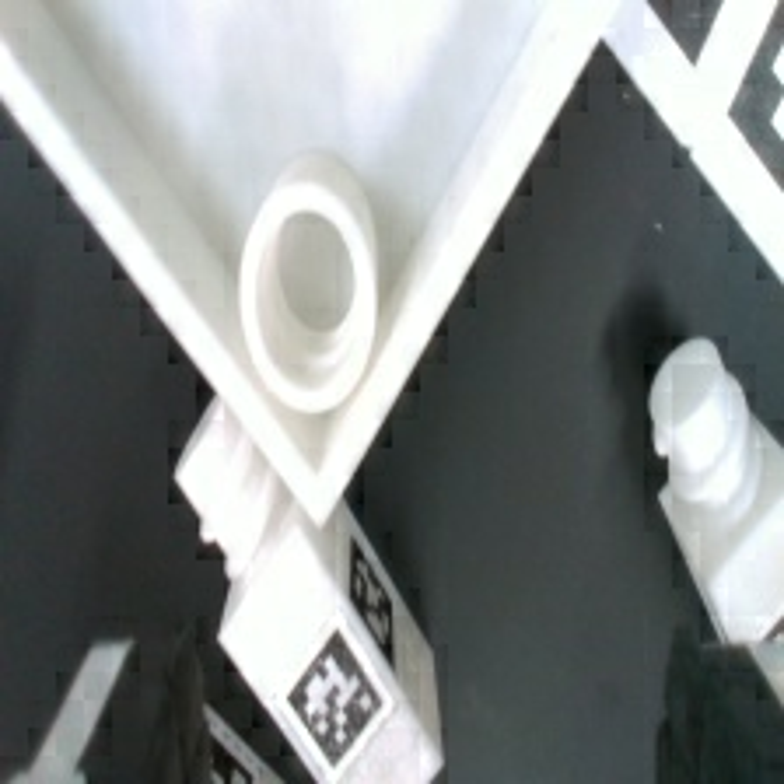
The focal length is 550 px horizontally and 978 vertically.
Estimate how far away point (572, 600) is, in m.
0.19
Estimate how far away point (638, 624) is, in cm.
19.4
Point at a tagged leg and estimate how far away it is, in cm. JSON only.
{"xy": [327, 659], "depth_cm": 16.4}
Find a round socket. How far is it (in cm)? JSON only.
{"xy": [306, 281], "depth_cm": 16.3}
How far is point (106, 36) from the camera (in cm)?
14.4
